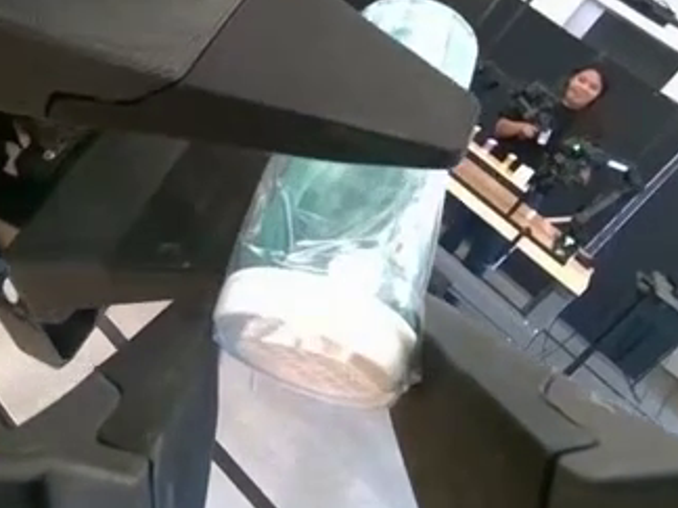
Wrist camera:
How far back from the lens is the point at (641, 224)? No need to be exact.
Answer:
Approx. 344 cm
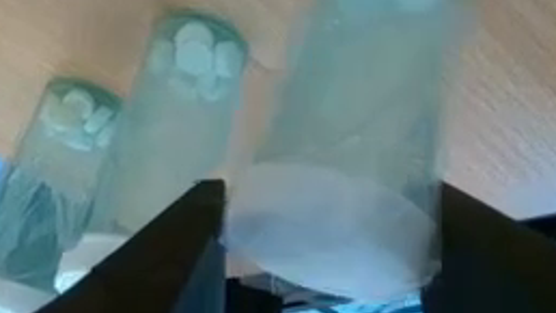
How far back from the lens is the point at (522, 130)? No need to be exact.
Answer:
Approx. 18 cm
